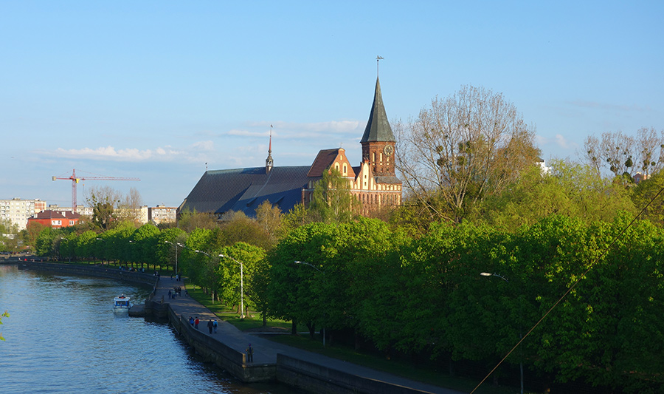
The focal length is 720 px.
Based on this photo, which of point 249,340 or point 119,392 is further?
point 249,340

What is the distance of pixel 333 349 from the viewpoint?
5238 cm

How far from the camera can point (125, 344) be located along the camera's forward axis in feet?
213

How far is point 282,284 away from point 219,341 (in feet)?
20.6

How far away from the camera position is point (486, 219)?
55031mm

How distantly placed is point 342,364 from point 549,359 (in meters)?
14.9

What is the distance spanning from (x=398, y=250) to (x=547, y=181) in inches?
619

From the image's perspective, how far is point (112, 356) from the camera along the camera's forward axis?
58.2m

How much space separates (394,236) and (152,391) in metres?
19.8

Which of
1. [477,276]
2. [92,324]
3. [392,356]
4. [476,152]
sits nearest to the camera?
[477,276]

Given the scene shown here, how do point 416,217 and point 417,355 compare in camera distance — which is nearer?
point 417,355

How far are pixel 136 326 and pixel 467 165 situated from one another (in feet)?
131

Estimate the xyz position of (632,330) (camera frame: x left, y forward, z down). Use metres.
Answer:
(-13.43, 32.31, 5.96)

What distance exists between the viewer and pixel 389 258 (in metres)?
46.7

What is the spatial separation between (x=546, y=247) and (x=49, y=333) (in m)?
50.5

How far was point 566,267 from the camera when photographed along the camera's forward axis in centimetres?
3578

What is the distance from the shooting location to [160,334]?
70875 mm

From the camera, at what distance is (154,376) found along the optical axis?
1987 inches

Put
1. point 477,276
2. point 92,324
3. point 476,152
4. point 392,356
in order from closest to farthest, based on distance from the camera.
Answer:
point 477,276
point 392,356
point 476,152
point 92,324

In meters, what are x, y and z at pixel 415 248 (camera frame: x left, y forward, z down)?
(-5.08, 43.84, 3.13)

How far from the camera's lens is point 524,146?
60875mm

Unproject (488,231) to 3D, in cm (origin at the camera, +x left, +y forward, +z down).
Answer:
(-947, 4391, 206)

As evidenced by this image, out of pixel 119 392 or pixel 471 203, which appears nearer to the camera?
pixel 119 392
